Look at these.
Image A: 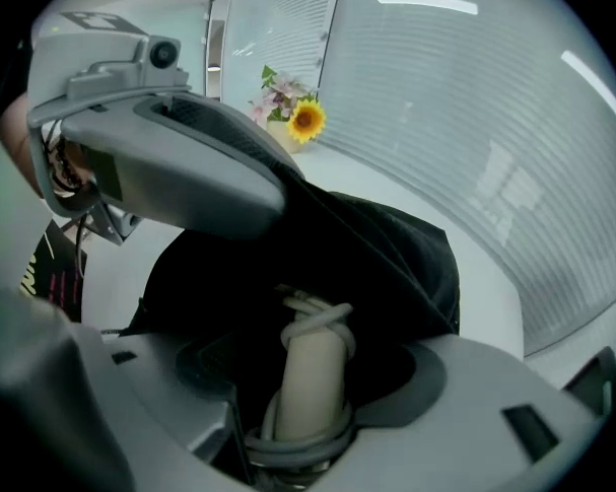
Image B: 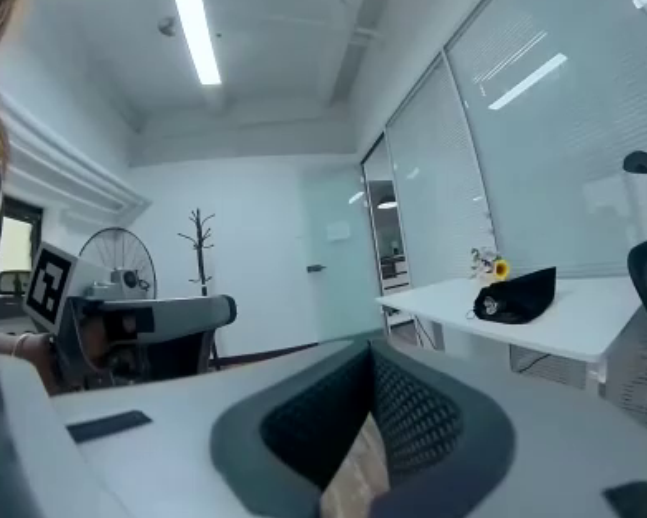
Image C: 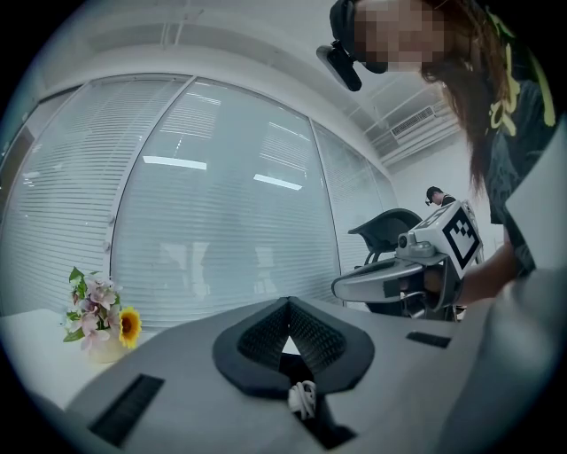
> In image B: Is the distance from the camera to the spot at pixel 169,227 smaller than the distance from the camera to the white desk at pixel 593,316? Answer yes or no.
no
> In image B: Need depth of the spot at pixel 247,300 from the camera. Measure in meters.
2.839 m
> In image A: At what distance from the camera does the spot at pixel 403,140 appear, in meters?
0.302 m
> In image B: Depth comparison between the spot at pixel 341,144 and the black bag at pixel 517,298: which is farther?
the spot at pixel 341,144
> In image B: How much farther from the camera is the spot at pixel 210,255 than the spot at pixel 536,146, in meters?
2.043 m
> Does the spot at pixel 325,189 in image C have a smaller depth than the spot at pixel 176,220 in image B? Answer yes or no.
yes
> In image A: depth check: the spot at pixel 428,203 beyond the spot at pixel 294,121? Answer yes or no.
yes
